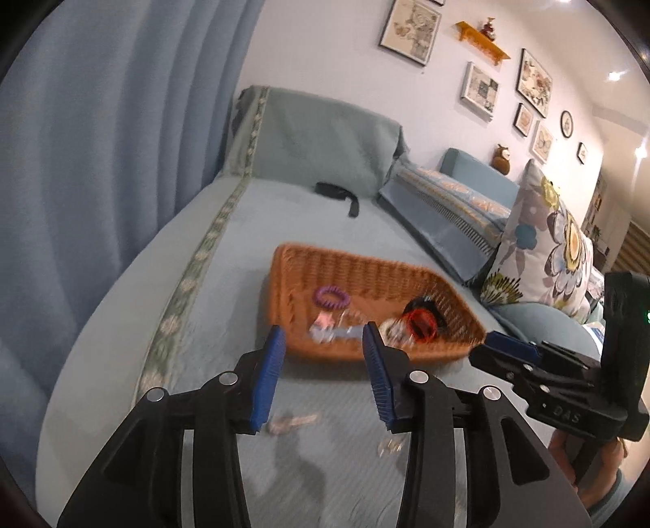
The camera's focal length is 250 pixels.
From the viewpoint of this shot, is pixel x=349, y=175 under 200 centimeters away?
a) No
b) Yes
b
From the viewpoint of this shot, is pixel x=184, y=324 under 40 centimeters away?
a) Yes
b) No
a
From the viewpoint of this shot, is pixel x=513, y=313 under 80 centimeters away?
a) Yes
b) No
a
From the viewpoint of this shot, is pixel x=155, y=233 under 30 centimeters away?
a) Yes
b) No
b
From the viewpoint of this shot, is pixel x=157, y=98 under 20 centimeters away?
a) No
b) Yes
a
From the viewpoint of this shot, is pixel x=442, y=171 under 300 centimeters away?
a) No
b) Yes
b
